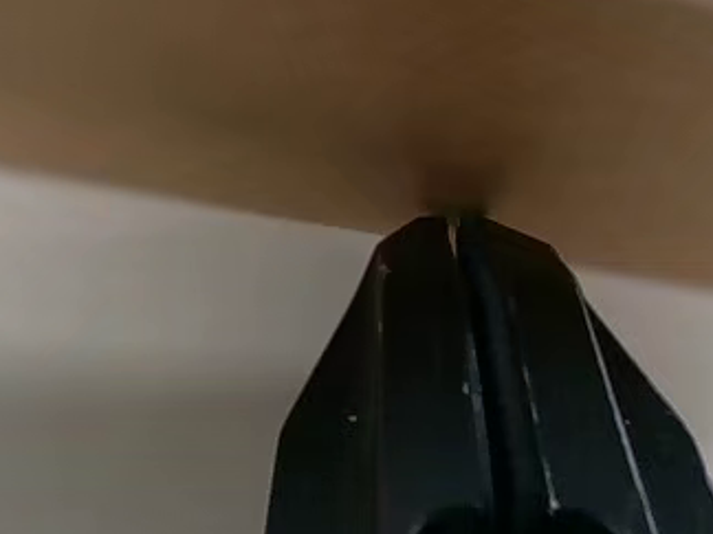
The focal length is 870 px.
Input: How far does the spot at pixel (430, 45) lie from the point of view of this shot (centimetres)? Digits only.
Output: 6
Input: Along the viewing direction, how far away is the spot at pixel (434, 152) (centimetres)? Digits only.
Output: 8
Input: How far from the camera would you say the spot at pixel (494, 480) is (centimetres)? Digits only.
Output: 6
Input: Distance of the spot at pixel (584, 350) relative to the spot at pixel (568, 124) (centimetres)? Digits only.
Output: 2
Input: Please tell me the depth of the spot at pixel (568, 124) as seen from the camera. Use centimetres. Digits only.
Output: 7
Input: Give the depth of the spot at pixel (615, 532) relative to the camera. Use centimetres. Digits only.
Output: 6
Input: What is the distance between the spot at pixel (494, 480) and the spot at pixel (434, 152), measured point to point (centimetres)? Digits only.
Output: 3
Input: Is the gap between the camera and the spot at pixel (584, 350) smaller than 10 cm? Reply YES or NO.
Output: YES
